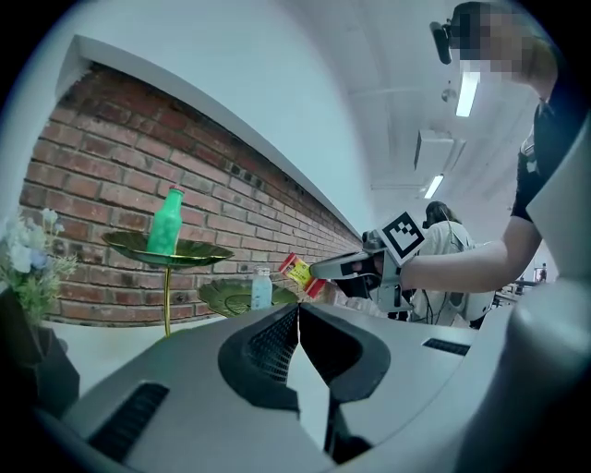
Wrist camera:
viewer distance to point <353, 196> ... 1.607 metres
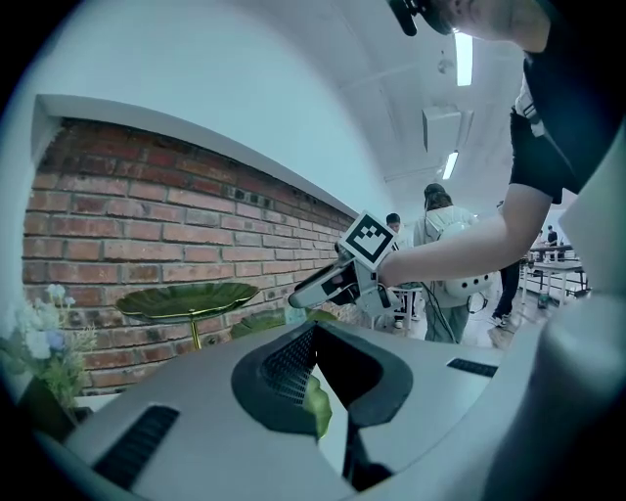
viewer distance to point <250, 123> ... 0.403 metres
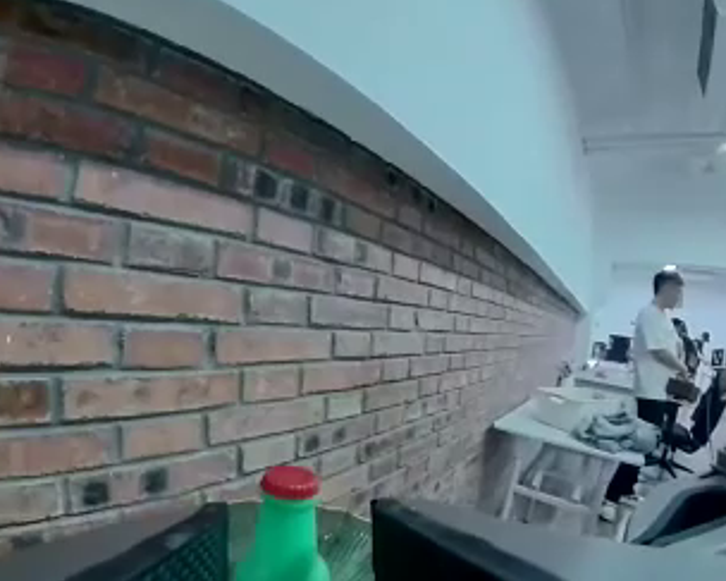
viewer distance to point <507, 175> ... 0.971 metres
